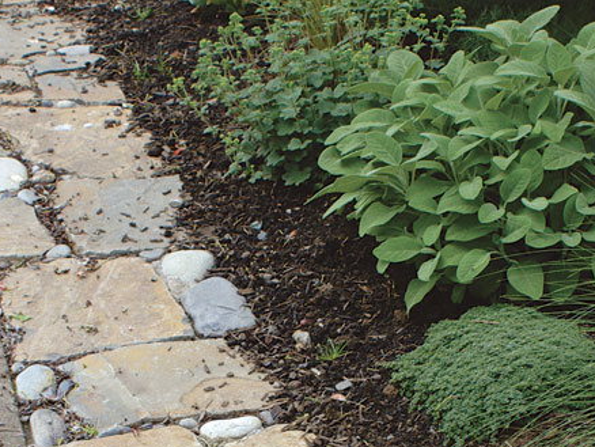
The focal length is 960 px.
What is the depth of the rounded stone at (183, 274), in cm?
301.2
